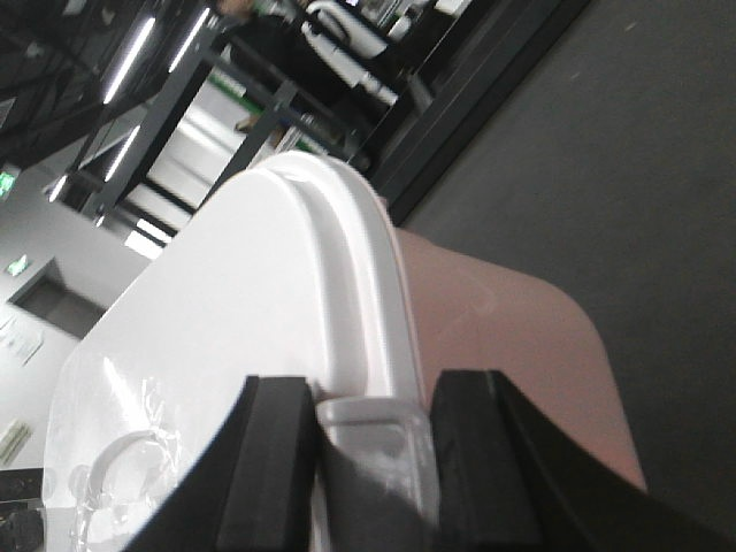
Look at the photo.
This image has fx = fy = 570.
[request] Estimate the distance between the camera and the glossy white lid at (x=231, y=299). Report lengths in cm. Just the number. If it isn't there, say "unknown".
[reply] 17.2
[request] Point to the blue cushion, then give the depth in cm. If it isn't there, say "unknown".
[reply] unknown
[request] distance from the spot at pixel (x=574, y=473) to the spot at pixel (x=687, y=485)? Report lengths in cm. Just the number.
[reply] 33.1
